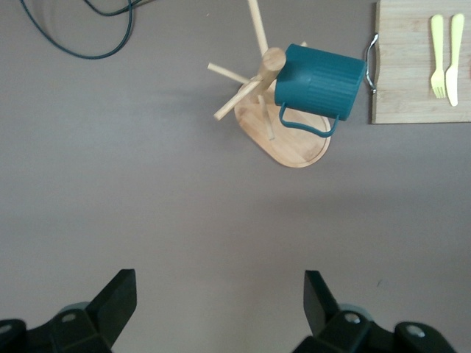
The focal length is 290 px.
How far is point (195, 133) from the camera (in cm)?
59.1
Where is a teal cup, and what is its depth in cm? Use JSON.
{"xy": [318, 81], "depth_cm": 33.5}
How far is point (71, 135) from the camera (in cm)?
58.7
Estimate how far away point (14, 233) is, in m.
0.613
